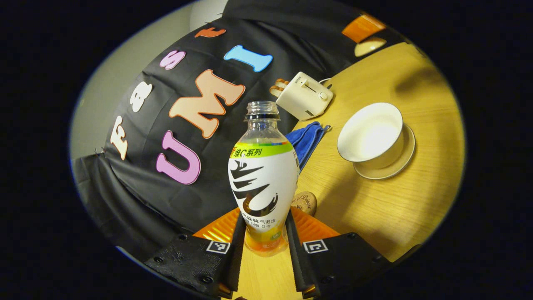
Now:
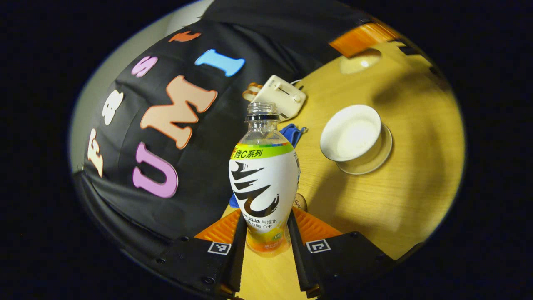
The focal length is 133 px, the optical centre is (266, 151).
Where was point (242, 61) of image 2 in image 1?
[270, 57]
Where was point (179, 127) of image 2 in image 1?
[206, 118]
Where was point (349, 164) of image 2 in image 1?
[366, 167]
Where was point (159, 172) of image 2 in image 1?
[183, 159]
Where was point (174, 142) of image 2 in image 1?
[200, 132]
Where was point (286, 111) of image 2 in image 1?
[312, 108]
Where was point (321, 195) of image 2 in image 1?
[333, 197]
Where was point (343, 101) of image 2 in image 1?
[369, 101]
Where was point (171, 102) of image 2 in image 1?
[200, 94]
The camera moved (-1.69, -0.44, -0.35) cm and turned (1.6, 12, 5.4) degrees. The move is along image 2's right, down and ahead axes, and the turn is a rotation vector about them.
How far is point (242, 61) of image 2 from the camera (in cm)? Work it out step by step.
Same point in image 1: (270, 57)
Lens distortion: too large to triangulate
Estimated depth ≈ 57.9 cm
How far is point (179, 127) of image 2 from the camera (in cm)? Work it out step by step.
Same point in image 1: (206, 118)
Lens distortion: too large to triangulate
Estimated depth ≈ 57.0 cm
